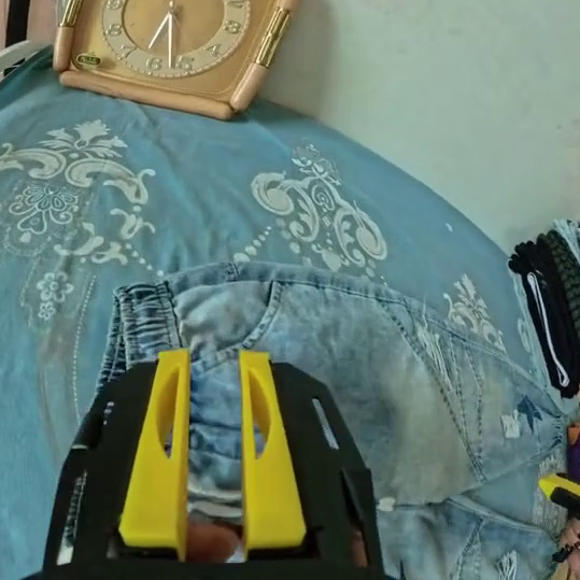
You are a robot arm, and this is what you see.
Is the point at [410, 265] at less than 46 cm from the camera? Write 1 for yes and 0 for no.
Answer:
0
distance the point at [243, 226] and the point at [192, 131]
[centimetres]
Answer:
Roughly 24.3 cm in a straight line.
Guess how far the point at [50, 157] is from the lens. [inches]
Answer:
Depth: 13.7 in.
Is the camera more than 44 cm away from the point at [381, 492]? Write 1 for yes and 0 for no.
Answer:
0
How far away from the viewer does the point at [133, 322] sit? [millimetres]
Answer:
That's 259 mm.
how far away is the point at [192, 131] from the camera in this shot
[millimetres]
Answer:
513 mm.
